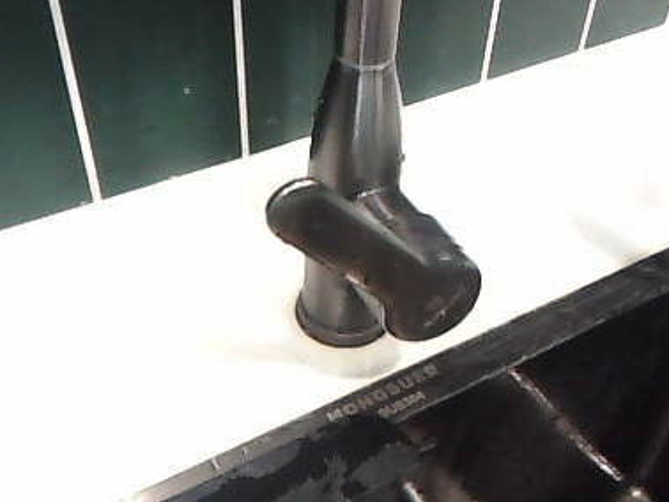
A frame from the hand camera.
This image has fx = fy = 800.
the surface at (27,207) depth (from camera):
14.1 inches
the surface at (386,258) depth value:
10.9 inches
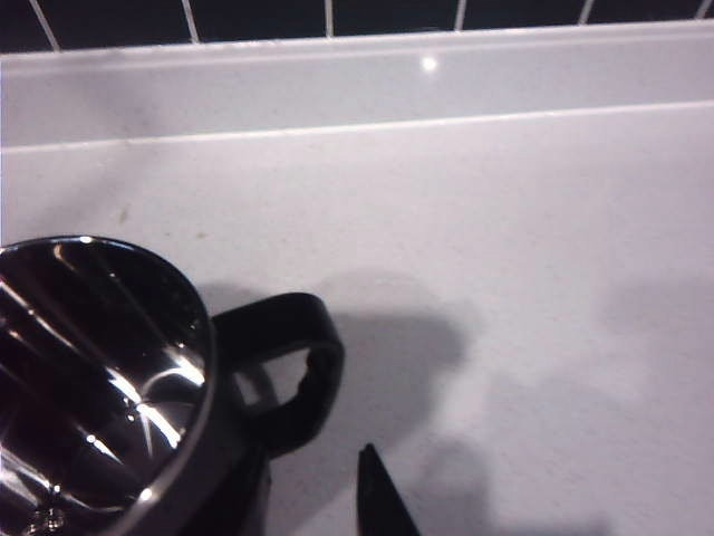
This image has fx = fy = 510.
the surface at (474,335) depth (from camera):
9.6 inches
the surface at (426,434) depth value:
8.5 inches
